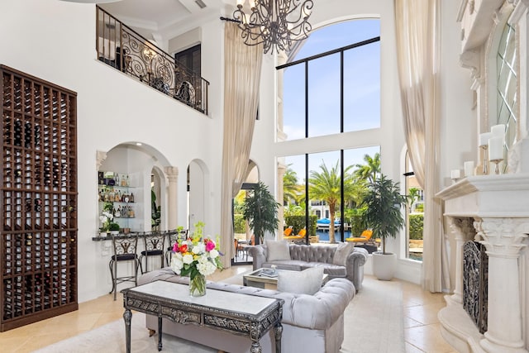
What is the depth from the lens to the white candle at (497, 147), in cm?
286.9
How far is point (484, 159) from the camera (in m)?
3.625
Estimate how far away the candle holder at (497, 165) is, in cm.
291.6
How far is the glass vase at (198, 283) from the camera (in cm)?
308.4
